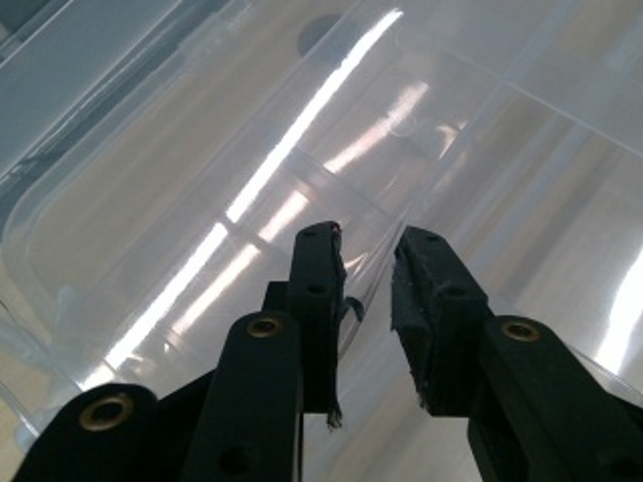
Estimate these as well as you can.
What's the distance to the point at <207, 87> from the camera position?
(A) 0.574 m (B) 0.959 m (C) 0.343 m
C

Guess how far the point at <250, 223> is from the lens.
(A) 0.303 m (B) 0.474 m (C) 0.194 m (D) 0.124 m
A

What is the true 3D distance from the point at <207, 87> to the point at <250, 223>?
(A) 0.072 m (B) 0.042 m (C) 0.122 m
C

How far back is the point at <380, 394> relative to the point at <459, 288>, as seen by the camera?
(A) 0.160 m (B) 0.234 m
A

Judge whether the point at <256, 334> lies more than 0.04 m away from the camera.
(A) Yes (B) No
A

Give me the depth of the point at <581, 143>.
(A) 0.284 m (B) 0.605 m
A

